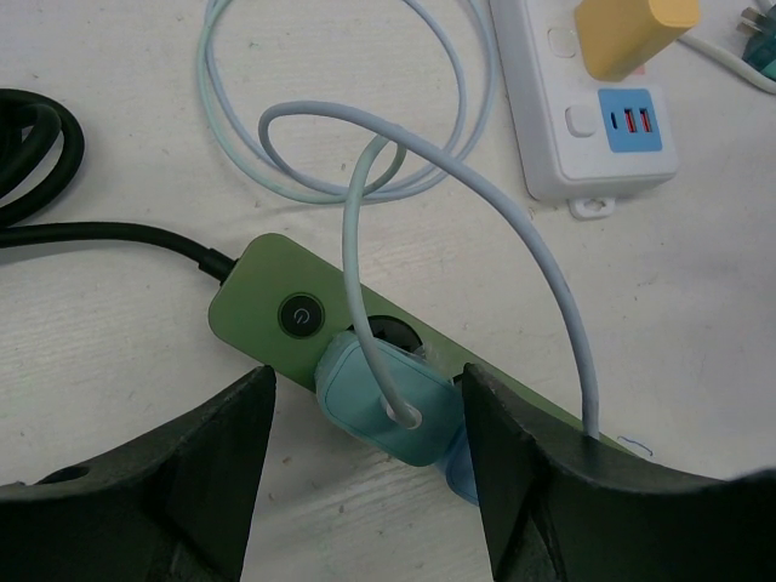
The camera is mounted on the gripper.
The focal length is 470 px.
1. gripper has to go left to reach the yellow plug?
No.
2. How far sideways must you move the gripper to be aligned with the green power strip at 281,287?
Left: 3 centimeters.
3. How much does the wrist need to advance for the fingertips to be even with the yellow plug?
14 centimeters.
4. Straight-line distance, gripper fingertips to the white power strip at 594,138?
17 centimeters.
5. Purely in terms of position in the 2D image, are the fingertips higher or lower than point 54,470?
Higher.
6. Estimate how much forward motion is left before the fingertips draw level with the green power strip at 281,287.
4 centimeters.
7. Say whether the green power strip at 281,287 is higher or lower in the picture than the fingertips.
Higher.
